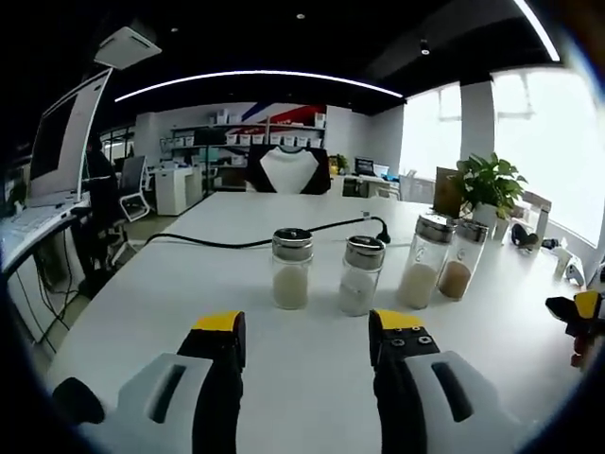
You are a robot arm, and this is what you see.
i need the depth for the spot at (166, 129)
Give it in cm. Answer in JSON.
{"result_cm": 396.8}

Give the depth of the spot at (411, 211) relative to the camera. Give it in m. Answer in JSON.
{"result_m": 0.872}

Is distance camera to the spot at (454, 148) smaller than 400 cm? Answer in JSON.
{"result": true}

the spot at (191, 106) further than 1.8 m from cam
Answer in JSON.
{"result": true}

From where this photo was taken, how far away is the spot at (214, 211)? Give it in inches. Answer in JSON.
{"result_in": 22.9}

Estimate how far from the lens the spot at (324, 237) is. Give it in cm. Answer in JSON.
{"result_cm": 45.9}

